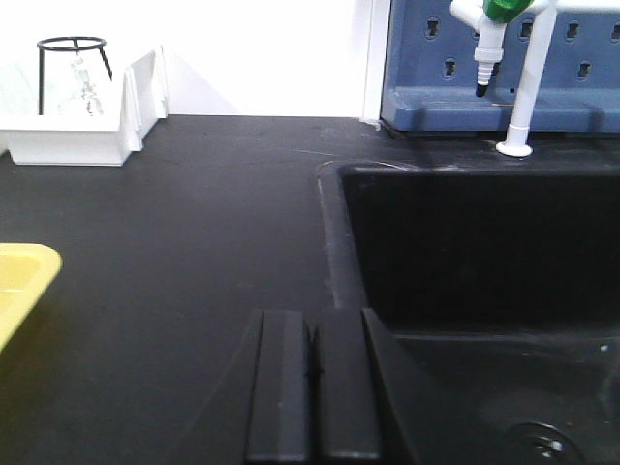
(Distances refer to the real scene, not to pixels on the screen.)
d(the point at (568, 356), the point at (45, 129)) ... 71.4 cm
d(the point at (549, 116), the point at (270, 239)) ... 47.4 cm
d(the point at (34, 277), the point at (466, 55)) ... 64.5 cm
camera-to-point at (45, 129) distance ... 55.1 cm
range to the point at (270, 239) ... 46.2 cm
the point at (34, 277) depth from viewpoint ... 35.0 cm
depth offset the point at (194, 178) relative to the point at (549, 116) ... -11.3 cm
